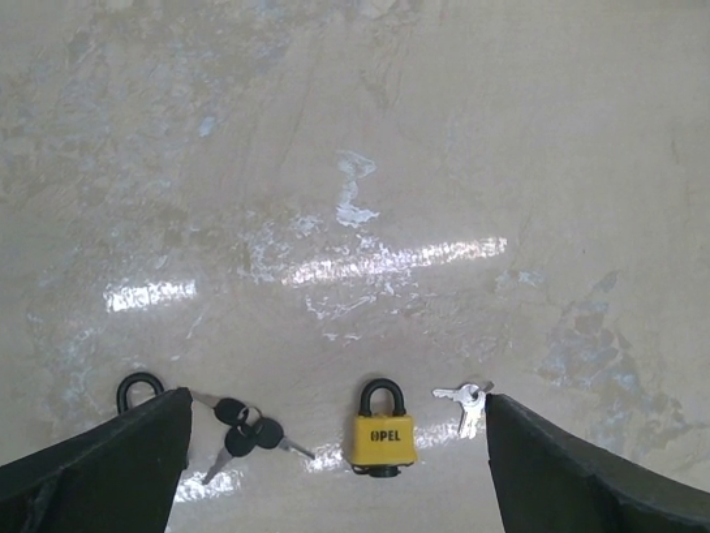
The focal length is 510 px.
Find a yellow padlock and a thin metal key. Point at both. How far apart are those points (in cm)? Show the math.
Yellow padlock: pixel (383, 437), depth ≈ 37.5 cm
Thin metal key: pixel (469, 396), depth ≈ 41.6 cm
Offset in the image plane ≈ 7.6 cm
Depth offset = 41.6 - 37.5 = 4.1 cm
Distance = √(offset in the image plane² + depth offset²) = √(7.6² + 4.1²) = 8.6 cm
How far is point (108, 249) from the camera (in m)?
0.35
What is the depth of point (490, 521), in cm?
42.6
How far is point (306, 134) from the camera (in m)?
0.39
